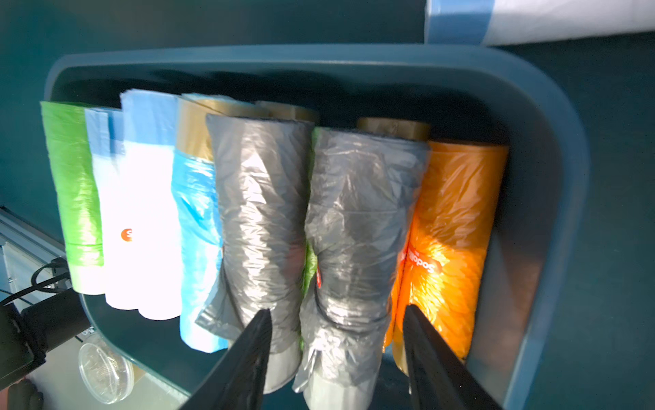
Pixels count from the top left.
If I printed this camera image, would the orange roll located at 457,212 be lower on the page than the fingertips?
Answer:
no
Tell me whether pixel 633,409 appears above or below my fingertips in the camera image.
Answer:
below
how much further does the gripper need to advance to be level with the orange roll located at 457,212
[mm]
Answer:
45 millimetres
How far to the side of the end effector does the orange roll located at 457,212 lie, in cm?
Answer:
6.5 centimetres right
